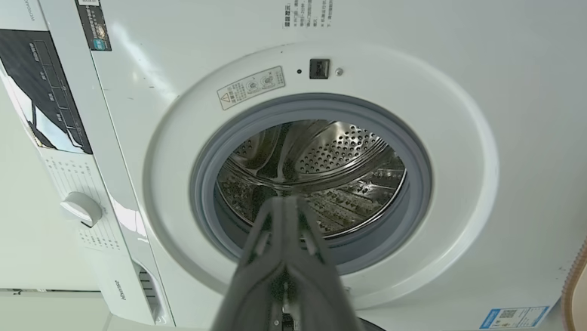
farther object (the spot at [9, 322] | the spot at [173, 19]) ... spot at [9, 322]
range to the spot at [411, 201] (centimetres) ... 54.3
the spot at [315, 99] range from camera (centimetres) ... 45.2
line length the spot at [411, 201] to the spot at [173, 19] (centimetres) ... 38.9
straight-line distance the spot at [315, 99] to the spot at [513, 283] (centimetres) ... 48.2
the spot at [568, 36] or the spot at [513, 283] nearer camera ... spot at [568, 36]
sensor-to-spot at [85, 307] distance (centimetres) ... 153.9
